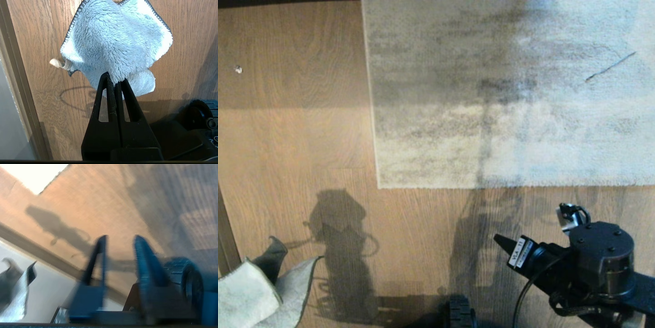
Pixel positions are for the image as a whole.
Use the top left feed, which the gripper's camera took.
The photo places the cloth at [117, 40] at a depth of 14.0 cm.
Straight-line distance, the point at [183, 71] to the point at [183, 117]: 19.5 cm.
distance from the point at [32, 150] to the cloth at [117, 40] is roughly 58.0 cm
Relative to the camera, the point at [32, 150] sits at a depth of 53.9 cm.
